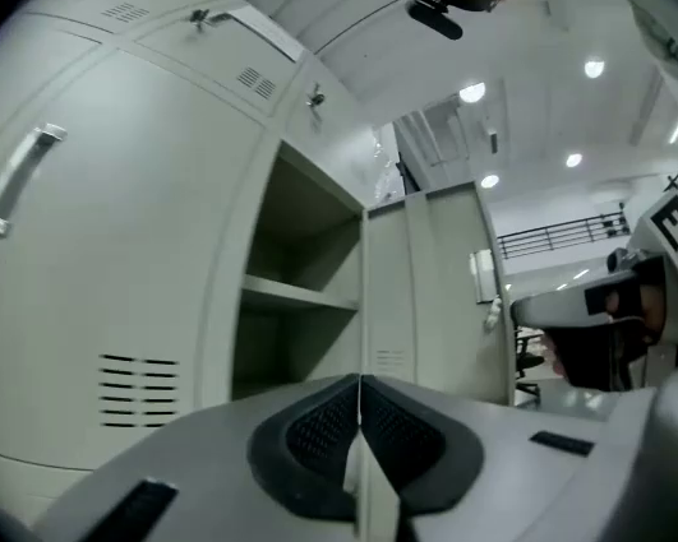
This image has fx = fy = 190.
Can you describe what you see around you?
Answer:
I'm facing a row of pale grey cabinets, one of which has its door open to show a shelf inside. My dark gripper fingers are at the bottom of the view. To the right is a large bright room with round ceiling lights, a black railing up high and part of a chair.
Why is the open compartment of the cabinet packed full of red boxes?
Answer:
It isn't; the open compartment looks empty.
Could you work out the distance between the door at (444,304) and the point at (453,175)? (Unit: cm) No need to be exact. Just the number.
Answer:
574
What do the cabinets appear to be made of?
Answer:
Painted metal
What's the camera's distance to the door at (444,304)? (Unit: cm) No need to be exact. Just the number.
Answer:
29
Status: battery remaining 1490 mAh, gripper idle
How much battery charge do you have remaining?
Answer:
1490 mAh
